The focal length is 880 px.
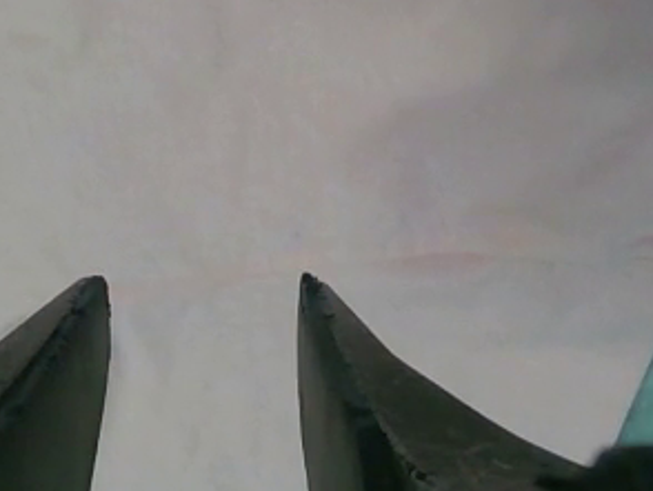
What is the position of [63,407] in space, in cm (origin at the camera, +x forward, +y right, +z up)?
(11.1, -3.4, -2.1)

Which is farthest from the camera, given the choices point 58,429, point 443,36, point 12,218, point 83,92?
point 12,218

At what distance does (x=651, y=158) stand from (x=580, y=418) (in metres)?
0.080

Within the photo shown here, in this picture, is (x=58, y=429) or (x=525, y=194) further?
(x=525, y=194)

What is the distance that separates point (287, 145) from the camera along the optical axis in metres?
0.239

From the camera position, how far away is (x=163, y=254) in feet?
0.854

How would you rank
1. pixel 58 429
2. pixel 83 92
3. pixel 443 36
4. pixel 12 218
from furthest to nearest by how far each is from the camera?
pixel 12 218
pixel 83 92
pixel 443 36
pixel 58 429

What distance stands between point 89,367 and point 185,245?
12.8 centimetres

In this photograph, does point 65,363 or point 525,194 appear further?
point 525,194

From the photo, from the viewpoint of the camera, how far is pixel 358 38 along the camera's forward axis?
224 mm

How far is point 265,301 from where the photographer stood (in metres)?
0.261

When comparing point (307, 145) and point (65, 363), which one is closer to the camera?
point (65, 363)

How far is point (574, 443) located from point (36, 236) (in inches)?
6.77

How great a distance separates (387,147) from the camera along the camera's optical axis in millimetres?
235

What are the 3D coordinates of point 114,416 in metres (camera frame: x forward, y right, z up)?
(0.290, -0.071, -0.057)

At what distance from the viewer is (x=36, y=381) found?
9.7 cm

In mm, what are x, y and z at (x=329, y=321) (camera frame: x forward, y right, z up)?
(124, 0, -10)

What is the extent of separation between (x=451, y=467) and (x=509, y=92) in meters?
0.162

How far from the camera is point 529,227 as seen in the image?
23.8 centimetres

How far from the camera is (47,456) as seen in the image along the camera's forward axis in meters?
0.101

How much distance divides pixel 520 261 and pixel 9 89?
0.152 m

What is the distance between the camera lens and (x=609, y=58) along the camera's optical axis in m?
0.216

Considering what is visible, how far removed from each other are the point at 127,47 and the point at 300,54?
49 millimetres
